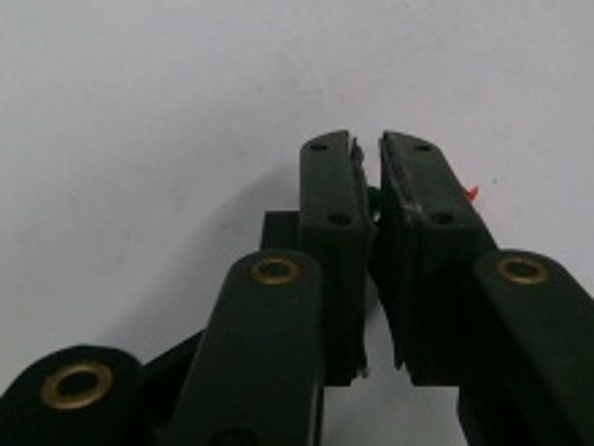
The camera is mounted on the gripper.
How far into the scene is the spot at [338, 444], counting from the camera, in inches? 3.9 in.
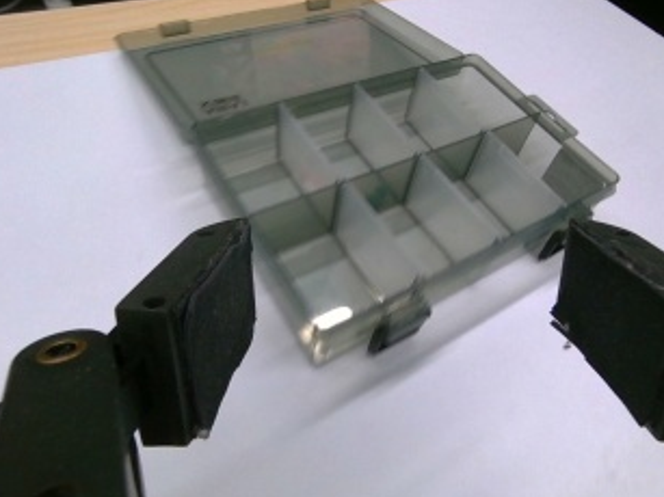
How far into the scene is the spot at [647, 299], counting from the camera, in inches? 2.9 in.
